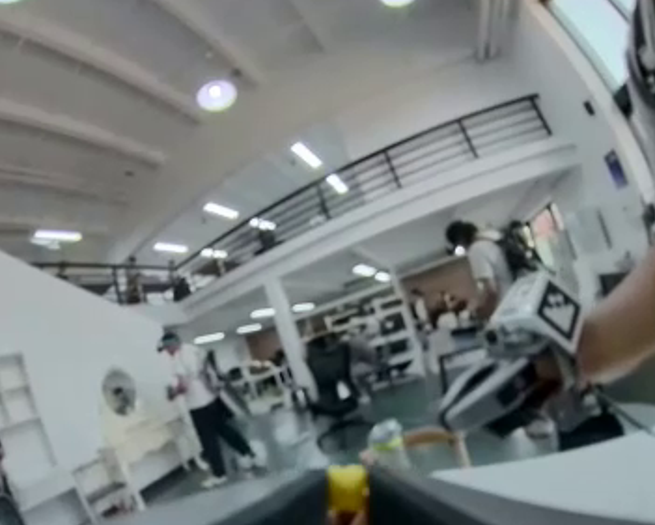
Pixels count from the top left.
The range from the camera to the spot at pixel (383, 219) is 4.08m.
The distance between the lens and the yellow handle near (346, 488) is 0.08m.
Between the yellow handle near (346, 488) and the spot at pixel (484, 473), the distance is 0.59m.
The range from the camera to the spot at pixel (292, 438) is 3.11m.
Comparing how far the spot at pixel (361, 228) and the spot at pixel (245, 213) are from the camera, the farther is the spot at pixel (245, 213).
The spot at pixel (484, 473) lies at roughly 0.43m from the camera.
